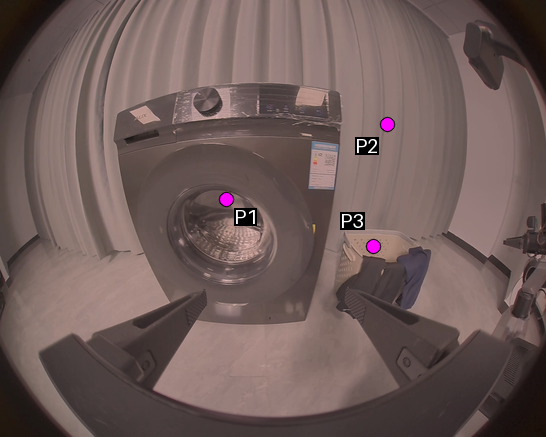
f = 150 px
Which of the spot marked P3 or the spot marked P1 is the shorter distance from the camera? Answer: the spot marked P1
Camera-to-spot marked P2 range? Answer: approximately 76.7 cm
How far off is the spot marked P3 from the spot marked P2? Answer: approximately 86.4 cm
